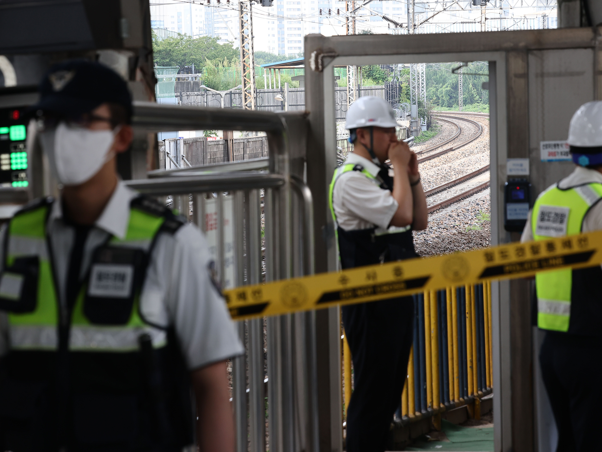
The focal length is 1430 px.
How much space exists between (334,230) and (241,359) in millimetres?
3370

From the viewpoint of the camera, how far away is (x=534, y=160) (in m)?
8.24

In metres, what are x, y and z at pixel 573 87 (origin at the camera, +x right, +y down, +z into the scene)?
(1.54, -0.78, 8.10)

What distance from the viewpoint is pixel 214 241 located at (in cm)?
505

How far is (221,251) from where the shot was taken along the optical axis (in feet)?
16.9

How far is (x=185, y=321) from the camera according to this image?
10.3ft

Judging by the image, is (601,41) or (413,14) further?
(413,14)

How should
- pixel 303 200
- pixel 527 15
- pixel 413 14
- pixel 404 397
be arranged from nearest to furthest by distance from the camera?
pixel 303 200 → pixel 404 397 → pixel 413 14 → pixel 527 15

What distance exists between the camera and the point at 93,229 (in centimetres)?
312

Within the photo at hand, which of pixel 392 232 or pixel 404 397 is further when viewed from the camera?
pixel 404 397

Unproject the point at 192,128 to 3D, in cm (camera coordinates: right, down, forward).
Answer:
(-37, -33, 486)

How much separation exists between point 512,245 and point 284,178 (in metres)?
1.00

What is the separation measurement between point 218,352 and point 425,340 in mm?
7480

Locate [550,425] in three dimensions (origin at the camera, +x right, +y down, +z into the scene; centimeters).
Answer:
(131, 105, 751)

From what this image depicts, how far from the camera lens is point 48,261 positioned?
3.10 meters

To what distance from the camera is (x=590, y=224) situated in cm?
556

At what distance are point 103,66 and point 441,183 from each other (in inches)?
1790

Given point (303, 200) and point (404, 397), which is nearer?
point (303, 200)

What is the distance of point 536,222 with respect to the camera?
5.98 m

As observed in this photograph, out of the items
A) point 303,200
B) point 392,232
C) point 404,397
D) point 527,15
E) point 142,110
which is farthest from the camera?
point 527,15

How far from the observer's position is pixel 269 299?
15.9ft

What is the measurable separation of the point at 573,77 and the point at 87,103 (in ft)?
17.8

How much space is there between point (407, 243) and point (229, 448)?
14.4 ft
